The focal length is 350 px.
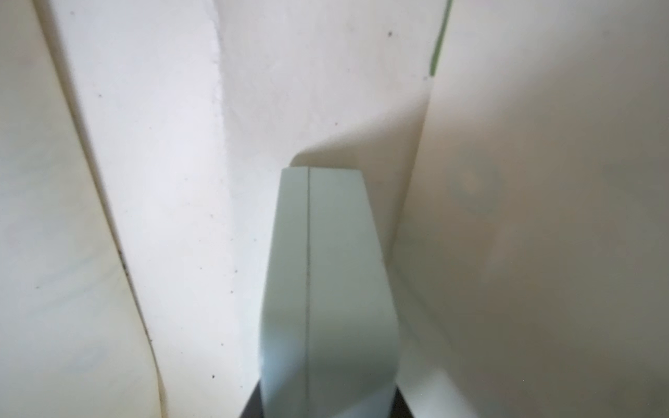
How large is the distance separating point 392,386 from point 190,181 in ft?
0.290

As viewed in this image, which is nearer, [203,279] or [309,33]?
[309,33]

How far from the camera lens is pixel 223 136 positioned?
107 millimetres

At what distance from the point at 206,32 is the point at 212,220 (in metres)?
0.059

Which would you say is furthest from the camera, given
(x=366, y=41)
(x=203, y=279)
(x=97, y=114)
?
(x=203, y=279)

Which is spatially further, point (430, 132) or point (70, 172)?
point (70, 172)

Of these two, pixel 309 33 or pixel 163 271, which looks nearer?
pixel 309 33

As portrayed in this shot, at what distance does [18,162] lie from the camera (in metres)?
0.102

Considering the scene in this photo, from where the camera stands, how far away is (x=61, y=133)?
0.112 m

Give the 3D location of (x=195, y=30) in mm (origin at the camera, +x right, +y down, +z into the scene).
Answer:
(-38, -45, 93)

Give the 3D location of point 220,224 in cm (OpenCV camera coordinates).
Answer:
(-4.1, 0.5, 12.6)

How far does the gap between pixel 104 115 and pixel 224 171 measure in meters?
0.042

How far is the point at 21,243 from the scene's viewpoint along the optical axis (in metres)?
0.109

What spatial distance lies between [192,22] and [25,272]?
0.304ft

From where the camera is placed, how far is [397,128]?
0.099m

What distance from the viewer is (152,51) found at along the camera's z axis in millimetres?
98

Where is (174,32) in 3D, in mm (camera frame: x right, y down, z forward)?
(-44, -46, 94)

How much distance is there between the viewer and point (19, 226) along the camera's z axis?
0.107 m

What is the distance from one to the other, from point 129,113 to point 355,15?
7.6 centimetres

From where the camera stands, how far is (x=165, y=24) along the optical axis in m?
0.094

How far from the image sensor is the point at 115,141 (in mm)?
115

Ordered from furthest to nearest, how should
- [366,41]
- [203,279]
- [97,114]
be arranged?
[203,279], [97,114], [366,41]

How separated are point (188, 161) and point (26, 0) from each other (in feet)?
0.192
